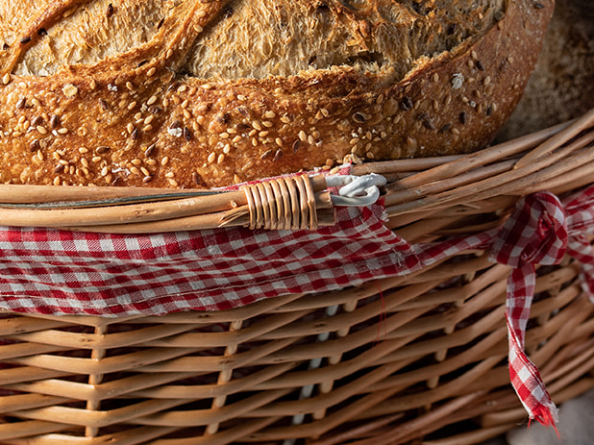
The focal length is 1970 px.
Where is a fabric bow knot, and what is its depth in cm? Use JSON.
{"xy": [537, 249], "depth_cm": 70.1}
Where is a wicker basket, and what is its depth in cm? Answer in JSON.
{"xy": [207, 360], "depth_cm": 69.8}
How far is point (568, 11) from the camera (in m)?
0.80
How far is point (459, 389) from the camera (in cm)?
75.4
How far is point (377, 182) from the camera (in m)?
0.64
